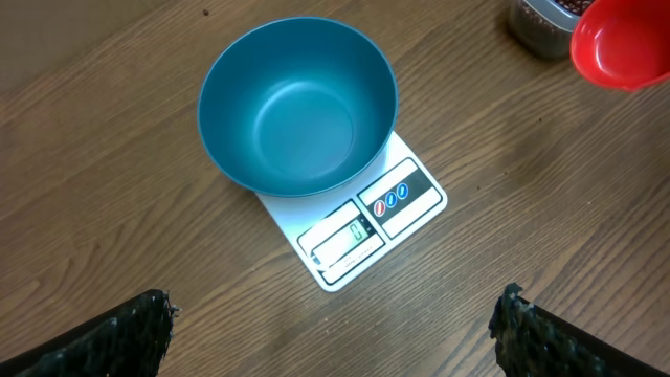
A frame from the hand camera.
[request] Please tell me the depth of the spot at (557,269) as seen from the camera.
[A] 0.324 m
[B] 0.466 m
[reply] A
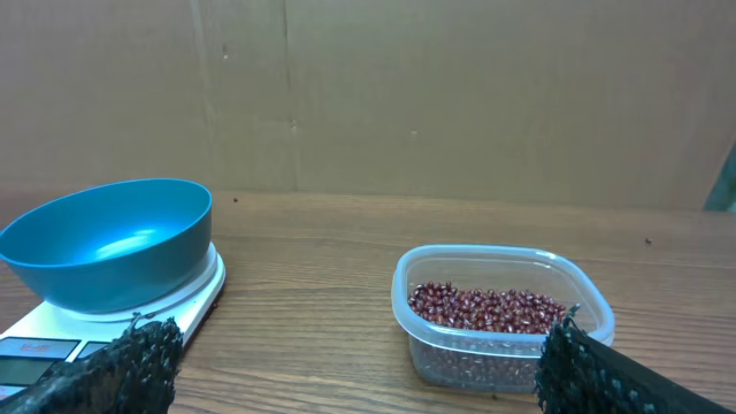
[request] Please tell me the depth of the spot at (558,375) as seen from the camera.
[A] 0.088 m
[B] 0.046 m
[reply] A
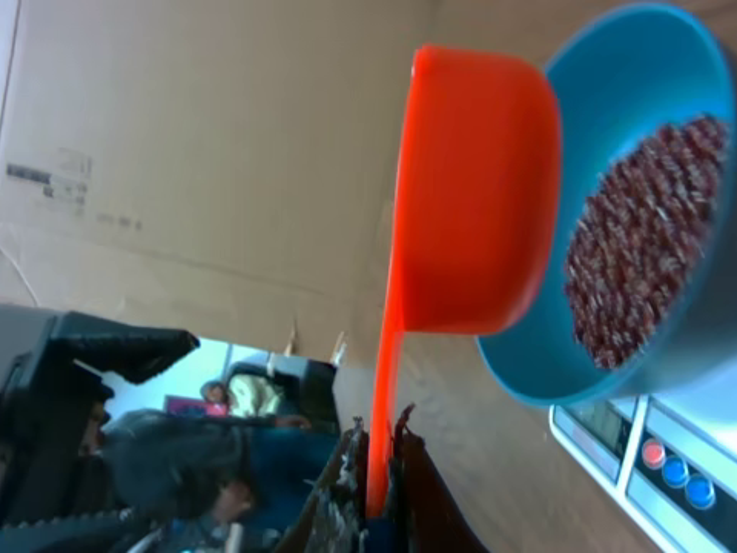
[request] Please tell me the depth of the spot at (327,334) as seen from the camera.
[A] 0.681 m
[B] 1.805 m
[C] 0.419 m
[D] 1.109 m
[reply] D
